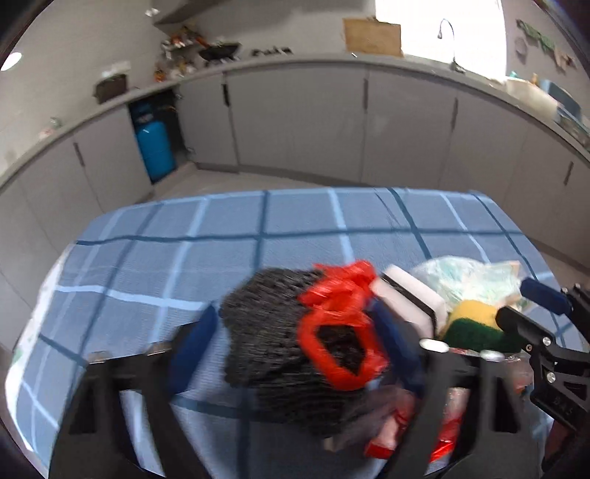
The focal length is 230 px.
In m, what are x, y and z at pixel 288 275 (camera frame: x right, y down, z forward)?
(-0.003, 0.028, 0.191)

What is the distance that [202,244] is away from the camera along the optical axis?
29.0 cm

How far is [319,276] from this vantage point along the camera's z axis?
18.8 cm

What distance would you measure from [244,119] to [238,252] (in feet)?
3.972

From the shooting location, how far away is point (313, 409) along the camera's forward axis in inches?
4.81

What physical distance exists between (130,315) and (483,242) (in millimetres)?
492

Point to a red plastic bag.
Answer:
(339, 324)

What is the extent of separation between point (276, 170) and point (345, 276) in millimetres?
1318

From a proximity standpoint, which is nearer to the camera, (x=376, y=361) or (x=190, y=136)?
(x=376, y=361)

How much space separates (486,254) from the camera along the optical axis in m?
0.242

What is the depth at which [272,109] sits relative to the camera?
3.605 ft

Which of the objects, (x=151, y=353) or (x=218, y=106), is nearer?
(x=151, y=353)

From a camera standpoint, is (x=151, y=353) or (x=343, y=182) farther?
(x=343, y=182)

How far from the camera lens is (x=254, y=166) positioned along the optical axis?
1.421 metres

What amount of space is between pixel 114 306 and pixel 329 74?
1.151 meters

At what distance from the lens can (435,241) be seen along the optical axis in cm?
26.5

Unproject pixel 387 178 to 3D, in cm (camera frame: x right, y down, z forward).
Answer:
(50.1, -33.3, 109.8)

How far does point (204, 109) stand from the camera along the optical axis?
1239 millimetres
